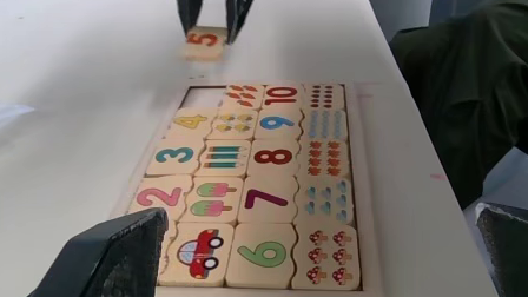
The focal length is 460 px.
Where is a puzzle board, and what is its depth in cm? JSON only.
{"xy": [257, 173], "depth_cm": 24.6}
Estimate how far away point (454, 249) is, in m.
0.21
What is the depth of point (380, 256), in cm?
20.4
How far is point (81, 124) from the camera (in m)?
0.31
